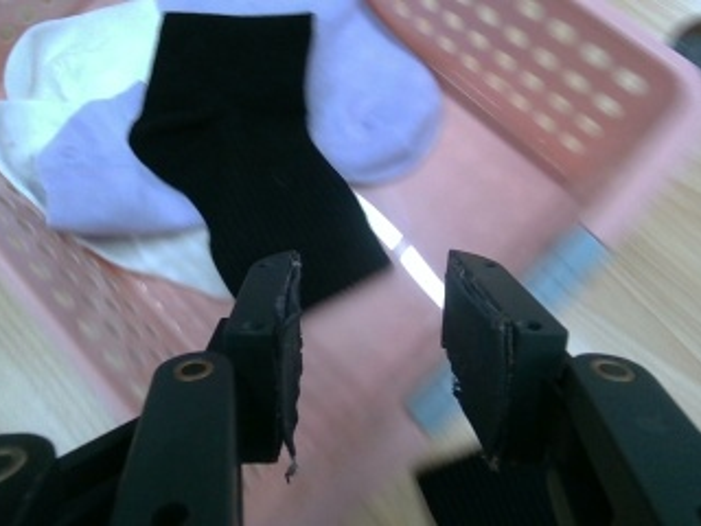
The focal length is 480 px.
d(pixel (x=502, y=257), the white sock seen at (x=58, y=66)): 259 mm
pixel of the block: Not in the image
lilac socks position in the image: (x=366, y=82)
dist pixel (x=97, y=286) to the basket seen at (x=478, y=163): 188 mm
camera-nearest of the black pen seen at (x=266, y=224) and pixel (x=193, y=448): Not found
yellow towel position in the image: Not in the image
